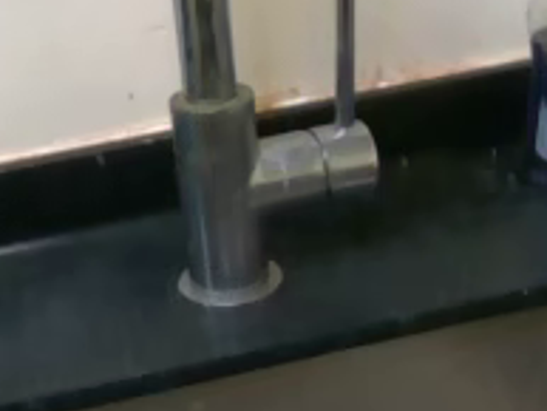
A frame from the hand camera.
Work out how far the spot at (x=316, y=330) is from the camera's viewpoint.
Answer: Maybe 309mm.
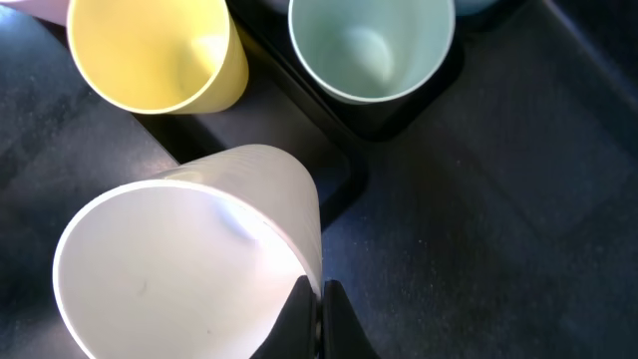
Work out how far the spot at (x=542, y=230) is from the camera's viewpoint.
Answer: Maybe 258mm.
